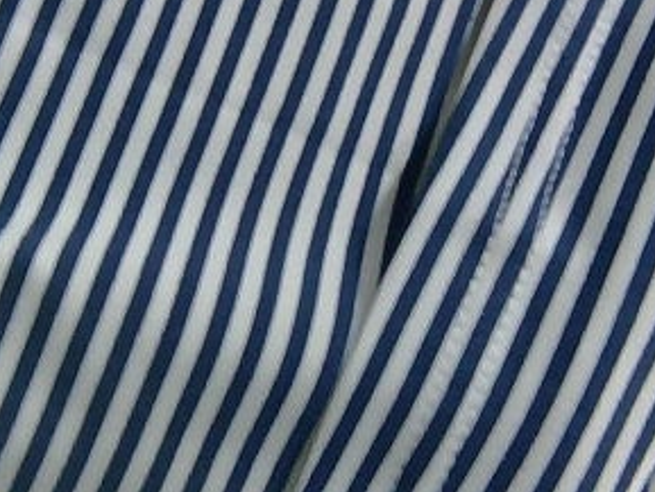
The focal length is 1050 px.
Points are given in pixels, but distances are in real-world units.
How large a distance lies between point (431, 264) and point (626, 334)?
0.036 meters

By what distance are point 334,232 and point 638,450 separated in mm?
63

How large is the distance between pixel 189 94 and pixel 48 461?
65 millimetres

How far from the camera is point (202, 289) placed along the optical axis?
17.0cm

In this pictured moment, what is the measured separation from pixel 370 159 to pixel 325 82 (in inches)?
0.62

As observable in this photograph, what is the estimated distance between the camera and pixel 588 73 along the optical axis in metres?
0.195

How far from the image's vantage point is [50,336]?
0.528ft

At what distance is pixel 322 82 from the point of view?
0.182 meters

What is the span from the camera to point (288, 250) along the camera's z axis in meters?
0.177

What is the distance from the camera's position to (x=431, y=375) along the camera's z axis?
0.579 feet

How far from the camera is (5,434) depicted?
0.161 metres

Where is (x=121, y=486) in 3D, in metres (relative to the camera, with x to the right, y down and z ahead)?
(-0.033, 0.039, 0.167)

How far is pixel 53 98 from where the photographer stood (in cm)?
16.9

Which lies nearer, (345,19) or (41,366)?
(41,366)

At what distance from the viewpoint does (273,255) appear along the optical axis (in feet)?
0.576

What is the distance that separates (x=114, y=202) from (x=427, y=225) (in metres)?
0.053

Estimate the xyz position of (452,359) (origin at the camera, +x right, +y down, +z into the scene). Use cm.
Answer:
(2.0, 1.9, 17.8)

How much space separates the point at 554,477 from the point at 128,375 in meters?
0.073

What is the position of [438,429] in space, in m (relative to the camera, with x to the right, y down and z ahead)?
(0.018, 0.030, 0.176)
